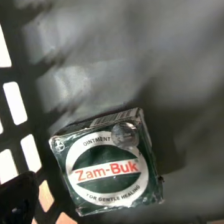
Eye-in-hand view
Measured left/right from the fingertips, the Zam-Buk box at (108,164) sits 1.6 centimeters to the left.
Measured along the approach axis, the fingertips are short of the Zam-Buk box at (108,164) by 3.3 centimeters.
